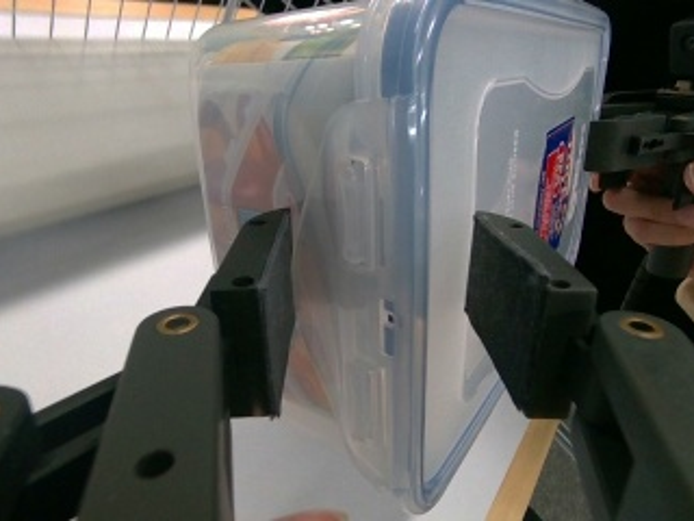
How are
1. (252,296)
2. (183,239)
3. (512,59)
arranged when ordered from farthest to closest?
(183,239), (512,59), (252,296)

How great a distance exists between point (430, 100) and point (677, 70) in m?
0.257

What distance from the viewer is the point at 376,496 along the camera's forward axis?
0.872ft

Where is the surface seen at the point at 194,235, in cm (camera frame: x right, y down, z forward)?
(-10.4, -1.7, 32.1)

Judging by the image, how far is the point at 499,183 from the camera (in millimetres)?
165

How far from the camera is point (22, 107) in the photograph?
0.975ft

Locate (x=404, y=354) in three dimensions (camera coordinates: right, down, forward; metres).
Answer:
(0.014, 0.024, 0.118)

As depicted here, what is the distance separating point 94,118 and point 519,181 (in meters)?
0.286

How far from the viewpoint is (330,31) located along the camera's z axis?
0.110 m

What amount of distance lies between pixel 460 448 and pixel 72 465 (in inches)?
5.59

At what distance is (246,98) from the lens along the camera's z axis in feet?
0.432

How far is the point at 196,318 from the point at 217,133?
85mm

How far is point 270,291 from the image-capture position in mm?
87

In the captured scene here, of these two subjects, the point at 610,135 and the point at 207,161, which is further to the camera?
the point at 610,135

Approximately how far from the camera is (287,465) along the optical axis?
254 millimetres

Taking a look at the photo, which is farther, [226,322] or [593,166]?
[593,166]

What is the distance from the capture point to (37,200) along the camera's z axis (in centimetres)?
26.5

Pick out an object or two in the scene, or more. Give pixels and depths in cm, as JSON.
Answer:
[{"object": "container", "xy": [456, 140], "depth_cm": 11.8}]
